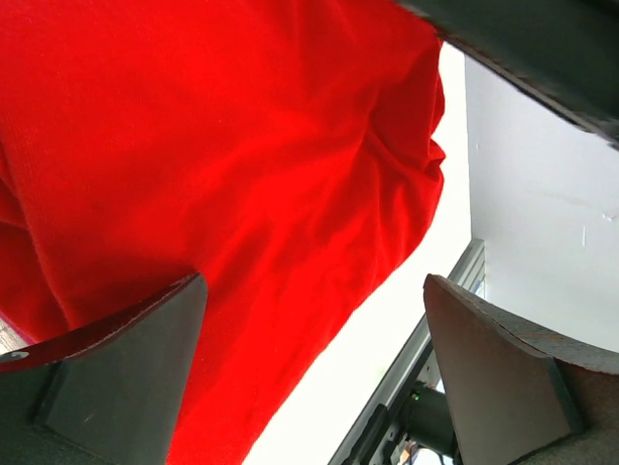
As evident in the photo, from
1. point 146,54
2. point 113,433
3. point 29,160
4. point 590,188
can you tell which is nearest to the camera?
point 113,433

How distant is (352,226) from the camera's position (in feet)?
0.753

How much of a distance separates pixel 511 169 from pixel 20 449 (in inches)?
24.23

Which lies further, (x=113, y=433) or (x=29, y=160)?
(x=29, y=160)

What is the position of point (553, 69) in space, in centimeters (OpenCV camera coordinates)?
(6.4, -4.3, 10.2)

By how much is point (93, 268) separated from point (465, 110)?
19.39 inches

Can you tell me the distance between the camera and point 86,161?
120mm

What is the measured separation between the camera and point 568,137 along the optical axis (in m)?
0.499

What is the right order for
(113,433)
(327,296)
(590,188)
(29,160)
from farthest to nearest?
1. (590,188)
2. (327,296)
3. (29,160)
4. (113,433)

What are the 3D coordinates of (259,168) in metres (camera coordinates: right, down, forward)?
(-0.022, -0.028, 0.177)

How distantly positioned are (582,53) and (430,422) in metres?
0.422

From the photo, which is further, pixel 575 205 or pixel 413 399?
pixel 575 205

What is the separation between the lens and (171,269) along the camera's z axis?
147 mm

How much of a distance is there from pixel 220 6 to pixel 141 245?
0.302 feet

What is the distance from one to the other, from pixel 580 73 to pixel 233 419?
179mm

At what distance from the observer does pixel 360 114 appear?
225 mm

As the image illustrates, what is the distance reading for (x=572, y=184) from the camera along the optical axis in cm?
52.5

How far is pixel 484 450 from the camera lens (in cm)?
9.4

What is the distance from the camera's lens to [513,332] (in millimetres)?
88

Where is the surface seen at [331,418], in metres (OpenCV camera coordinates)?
(0.019, 0.163, 0.343)

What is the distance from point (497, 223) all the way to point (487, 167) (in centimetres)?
9.7

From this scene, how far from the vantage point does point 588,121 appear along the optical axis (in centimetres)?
10.1

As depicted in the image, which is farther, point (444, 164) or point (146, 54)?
point (444, 164)
